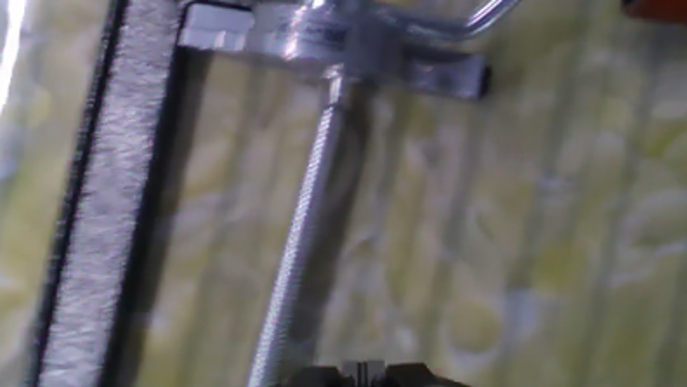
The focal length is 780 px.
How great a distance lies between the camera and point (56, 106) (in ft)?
1.357

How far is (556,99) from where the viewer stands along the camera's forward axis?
1.267 ft

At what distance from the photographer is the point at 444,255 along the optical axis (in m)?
0.394

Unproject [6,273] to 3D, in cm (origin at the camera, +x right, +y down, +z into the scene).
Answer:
(-17.5, 4.1, 41.8)

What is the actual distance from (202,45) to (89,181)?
0.303ft

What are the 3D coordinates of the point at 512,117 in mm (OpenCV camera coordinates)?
(85, -38, 389)

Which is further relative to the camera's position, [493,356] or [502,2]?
[493,356]

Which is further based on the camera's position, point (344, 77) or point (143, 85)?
point (143, 85)

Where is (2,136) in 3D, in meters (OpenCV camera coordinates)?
(-0.177, -0.030, 0.417)

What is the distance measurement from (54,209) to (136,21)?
106mm

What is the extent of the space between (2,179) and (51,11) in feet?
0.299

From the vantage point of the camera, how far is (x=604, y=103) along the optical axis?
1.259 ft

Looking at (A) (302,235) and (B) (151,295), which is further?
(B) (151,295)

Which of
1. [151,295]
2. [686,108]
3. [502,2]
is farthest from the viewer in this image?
[151,295]

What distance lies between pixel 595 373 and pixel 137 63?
275 mm

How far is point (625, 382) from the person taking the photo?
1.267 ft

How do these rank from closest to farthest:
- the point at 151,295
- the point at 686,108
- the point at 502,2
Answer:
the point at 502,2
the point at 686,108
the point at 151,295

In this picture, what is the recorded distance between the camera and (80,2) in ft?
1.349

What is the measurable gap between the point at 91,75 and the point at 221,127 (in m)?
0.073

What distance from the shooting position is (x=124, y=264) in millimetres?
400

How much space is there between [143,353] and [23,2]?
192mm

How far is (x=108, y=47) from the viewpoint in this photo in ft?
1.307

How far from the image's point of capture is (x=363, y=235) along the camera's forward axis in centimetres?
39.8
